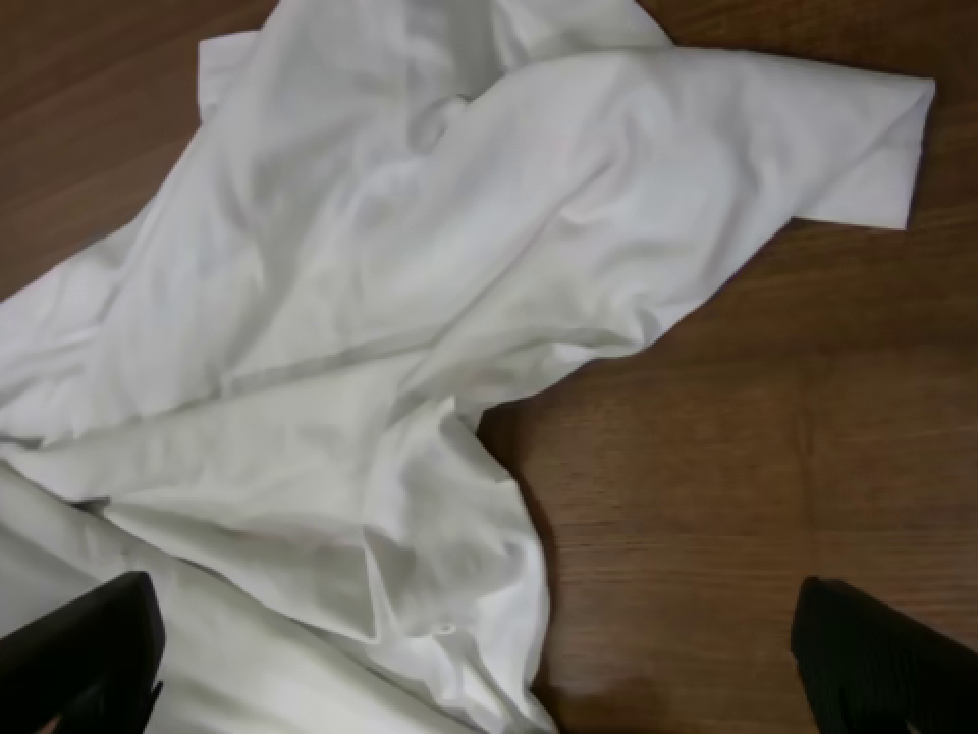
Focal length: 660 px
**Question:** remaining gripper advance to the white garment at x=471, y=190? [centimetres]
**Answer:** 18.1 cm.

**Question:** How far sideways must you move the gripper to be aligned with the white garment? [centimetres]
**Answer:** 0.8 cm left.

**Question:** In image space from the wrist cam, does the gripper go up or down toward the white garment?
**Answer:** Up.

